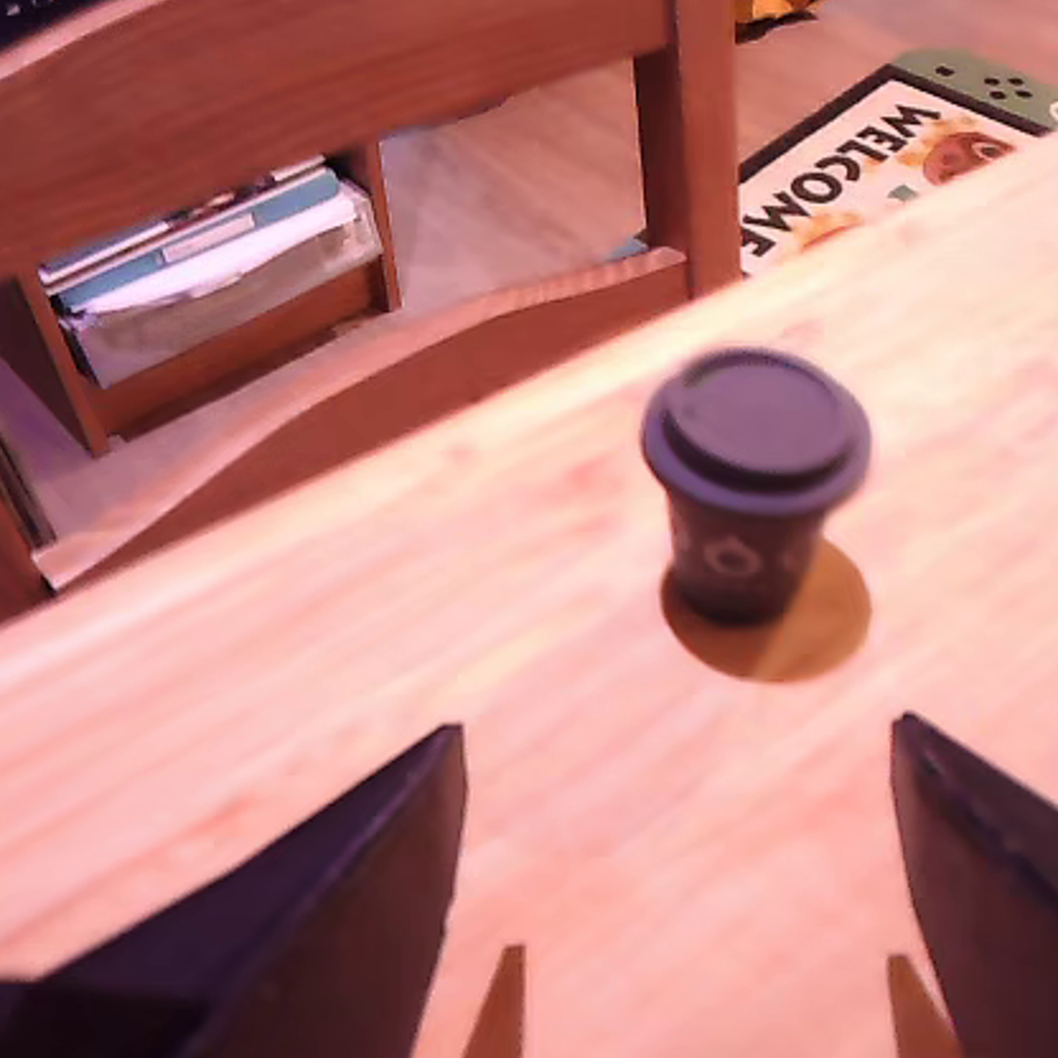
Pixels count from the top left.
What's the camera's distance to the cup at (754, 438)? Tell me briefly.
Around 17.4 centimetres.

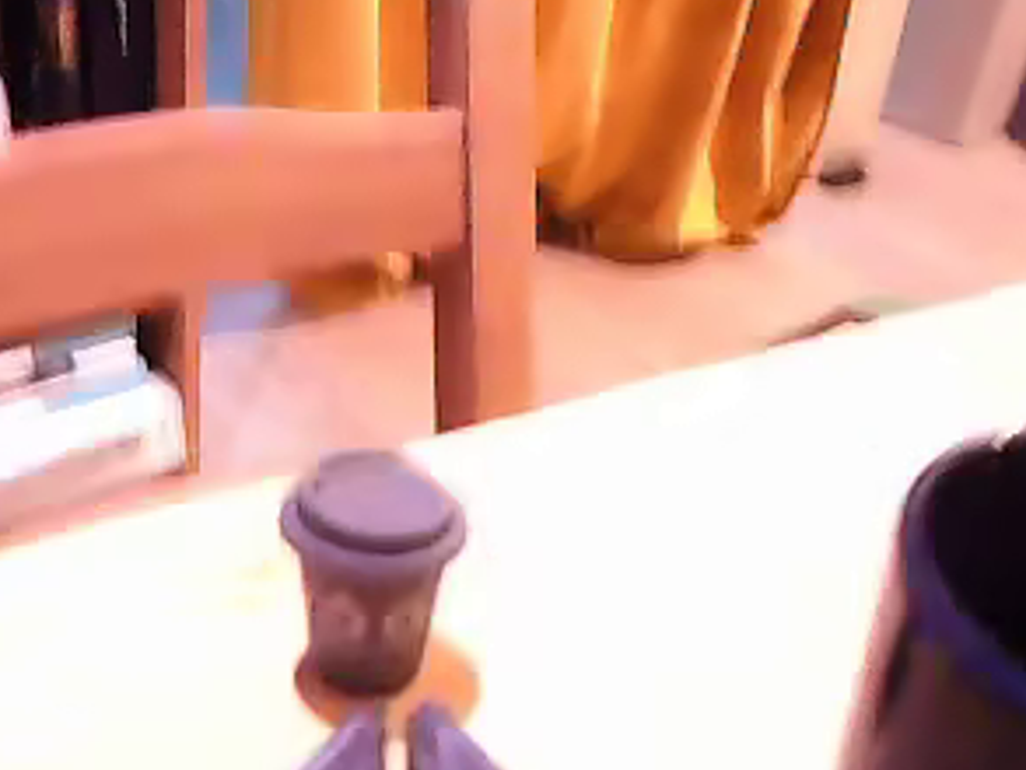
What's the camera's distance to the cup at (376, 533)? Tell me briefly.
Around 29.1 centimetres.

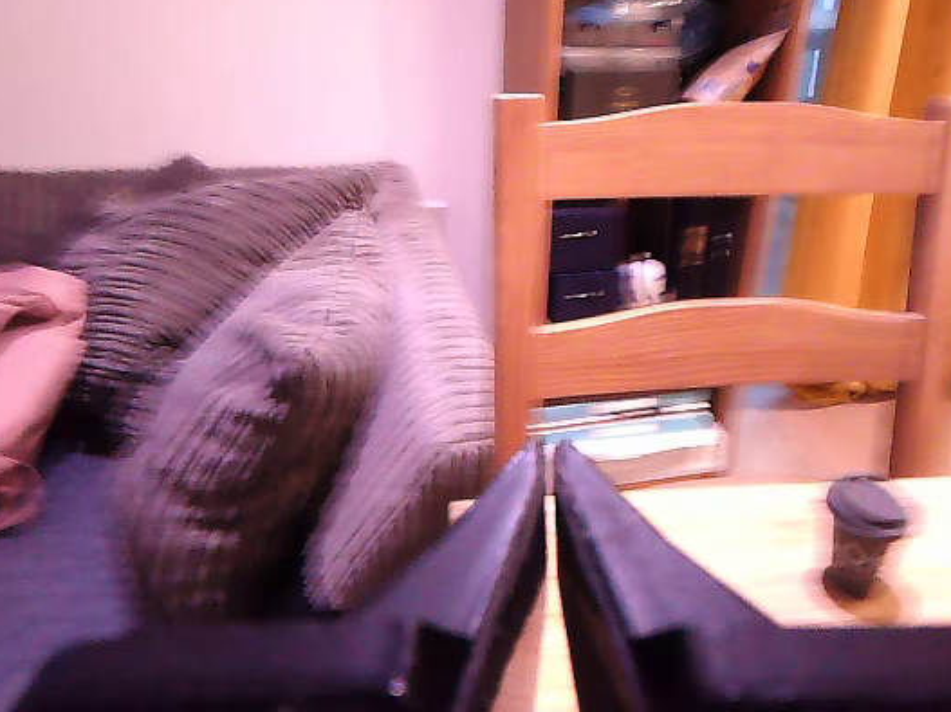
What's the camera's distance to the cup? Tell me briefly.
Around 31.2 centimetres.

